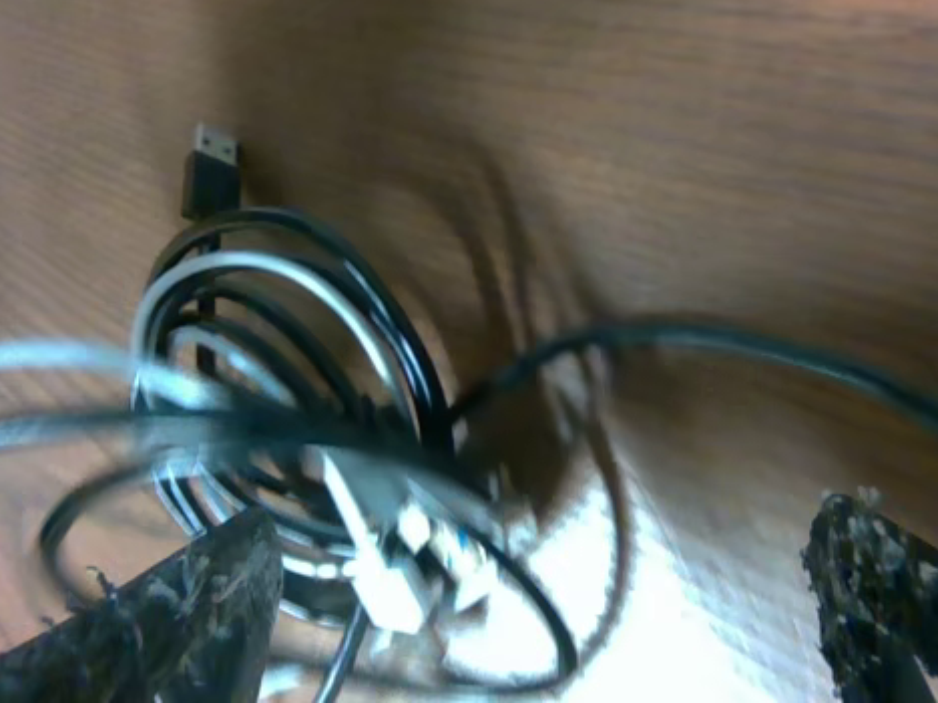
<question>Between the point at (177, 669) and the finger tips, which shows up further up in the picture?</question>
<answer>In the picture, the finger tips appear further up.</answer>
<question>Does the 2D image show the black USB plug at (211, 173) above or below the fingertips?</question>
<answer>The black USB plug at (211, 173) appears above the fingertips in the 2D image.</answer>
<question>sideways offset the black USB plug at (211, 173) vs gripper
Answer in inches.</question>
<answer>Estimate: 3.7 in to the left.</answer>
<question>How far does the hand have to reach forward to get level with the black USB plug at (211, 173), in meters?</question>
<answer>0.120 m more.</answer>
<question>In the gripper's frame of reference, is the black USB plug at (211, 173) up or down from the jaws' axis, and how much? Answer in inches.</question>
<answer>Shift 1.4 in up.</answer>
